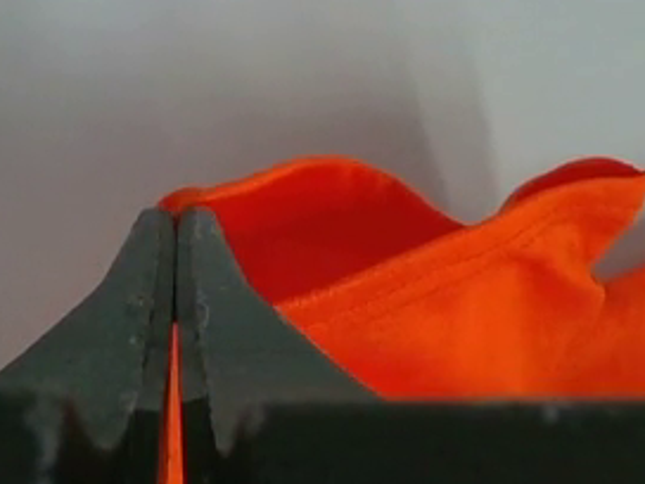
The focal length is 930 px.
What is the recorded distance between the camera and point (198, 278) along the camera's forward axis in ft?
0.365

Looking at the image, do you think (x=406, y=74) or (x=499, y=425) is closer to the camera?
(x=499, y=425)

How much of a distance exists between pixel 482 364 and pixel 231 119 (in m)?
0.091

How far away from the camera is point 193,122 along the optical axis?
9.87 inches

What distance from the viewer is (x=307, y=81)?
26.1 centimetres

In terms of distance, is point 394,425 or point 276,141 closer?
point 394,425

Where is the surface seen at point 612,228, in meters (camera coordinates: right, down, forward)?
(0.069, -0.004, 0.237)

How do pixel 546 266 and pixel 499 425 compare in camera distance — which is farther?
pixel 546 266

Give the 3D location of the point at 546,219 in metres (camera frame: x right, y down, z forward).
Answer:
(0.050, -0.006, 0.219)

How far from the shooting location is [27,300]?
0.238 m

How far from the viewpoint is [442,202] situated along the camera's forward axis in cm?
27.8

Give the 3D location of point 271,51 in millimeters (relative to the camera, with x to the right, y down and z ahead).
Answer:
(-14, -54, 257)

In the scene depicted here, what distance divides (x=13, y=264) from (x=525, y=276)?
0.422ft

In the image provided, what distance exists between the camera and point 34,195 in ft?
0.778

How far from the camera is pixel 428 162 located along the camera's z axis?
10.87 inches

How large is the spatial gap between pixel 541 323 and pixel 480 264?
4.3 centimetres

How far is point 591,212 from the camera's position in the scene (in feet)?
0.745

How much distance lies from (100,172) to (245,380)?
17.0 centimetres

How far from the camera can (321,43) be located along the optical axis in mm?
262

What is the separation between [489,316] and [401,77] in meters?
0.077
